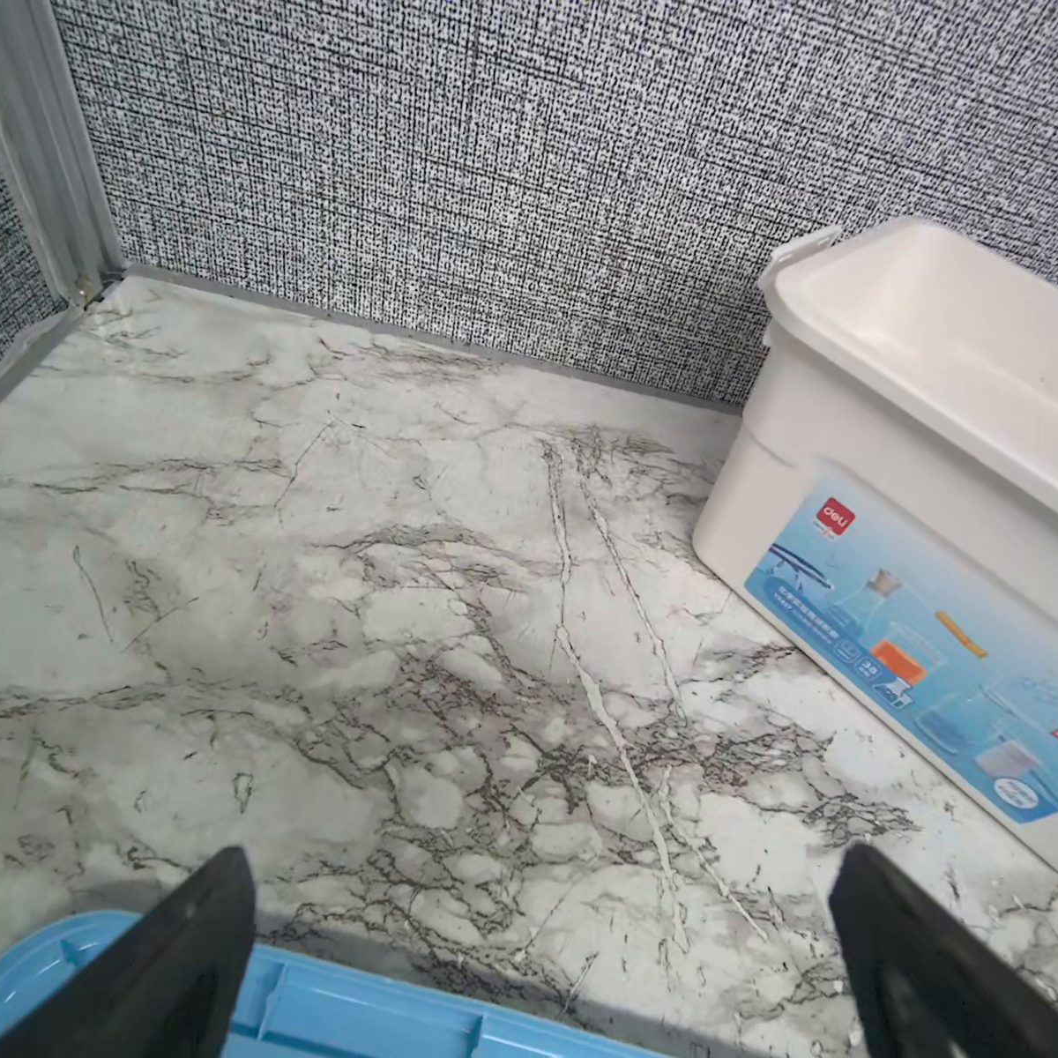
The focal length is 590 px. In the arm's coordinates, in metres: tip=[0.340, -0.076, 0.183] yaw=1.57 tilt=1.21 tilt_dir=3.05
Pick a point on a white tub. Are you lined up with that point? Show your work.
White tub: pixel (955, 548)
Going straight down, the gripper lands at: (434, 1014)
Offset right in the image ~ 0.208 m
Offset up in the image ~ 0.151 m
Image right, in the arm's axes = (cos(yaw), sin(yaw)) = (cos(1.57), sin(1.57)) = (0.001, 1.000)
Image up, in the arm's axes = (-sin(yaw), cos(yaw)) = (-1.000, 0.001)
Move = offset right * image right + offset up * image up = 0.208 * (0.001, 1.000) + 0.151 * (-1.000, 0.001) = (-0.151, 0.208) m
Target = tip + move = (0.340, -0.076) + (-0.151, 0.208) = (0.189, 0.132) m
Distance to move = sqrt((-0.151)**2 + 0.208**2) = 0.257 m
Lined up (within 0.02 m)? 0.257 >= 0.02, so no
